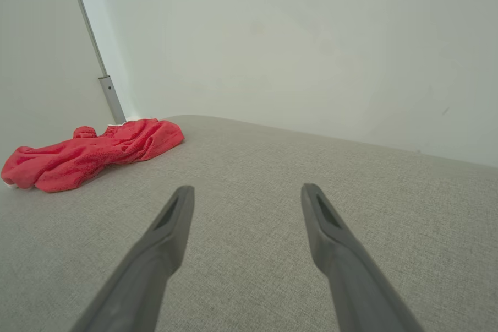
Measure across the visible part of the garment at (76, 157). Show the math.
Actual size ≈ 24.4 cm
Endpoints: (5, 182), (176, 124)
Size in pixels = √((176 − 5)² + (182 − 124)²) = 181 px
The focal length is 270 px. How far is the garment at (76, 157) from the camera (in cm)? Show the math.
Depth = focal length × actual size ÷ size in pixels = 270 × 24.4 ÷ 181 = 36.4 cm
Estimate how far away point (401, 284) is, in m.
0.172
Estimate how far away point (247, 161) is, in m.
0.336
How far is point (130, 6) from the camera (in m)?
0.879
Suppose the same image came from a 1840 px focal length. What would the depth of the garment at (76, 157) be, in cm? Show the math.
Depth = focal length × actual size ÷ size in pixels = 1840 × 24.4 ÷ 181 = 248.0 cm
